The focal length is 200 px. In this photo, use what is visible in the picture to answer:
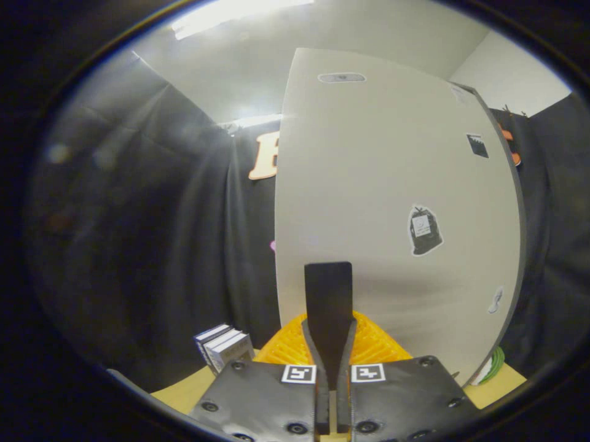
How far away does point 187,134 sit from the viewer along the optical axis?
29.14 inches

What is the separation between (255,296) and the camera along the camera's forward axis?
2.736ft

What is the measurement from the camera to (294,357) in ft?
0.263

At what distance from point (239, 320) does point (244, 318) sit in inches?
1.02

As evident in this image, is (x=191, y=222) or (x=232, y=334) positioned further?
(x=191, y=222)

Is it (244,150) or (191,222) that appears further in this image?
(244,150)

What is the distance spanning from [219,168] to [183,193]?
10.76 inches

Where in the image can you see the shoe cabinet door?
(389, 184)

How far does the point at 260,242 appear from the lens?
2.862 ft

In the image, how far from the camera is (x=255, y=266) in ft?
2.822

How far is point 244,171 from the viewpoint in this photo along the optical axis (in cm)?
95.8

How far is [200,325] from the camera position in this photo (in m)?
0.666

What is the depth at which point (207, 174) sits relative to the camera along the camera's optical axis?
0.873m

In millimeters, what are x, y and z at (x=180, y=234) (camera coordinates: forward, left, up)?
(715, 462, -56)

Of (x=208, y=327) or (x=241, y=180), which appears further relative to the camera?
(x=241, y=180)

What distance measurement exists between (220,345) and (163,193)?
24.43 inches

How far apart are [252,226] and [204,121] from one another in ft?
2.194

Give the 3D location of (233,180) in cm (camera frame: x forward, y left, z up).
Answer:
(97.0, 31.8, 23.4)

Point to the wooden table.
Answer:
(181,393)
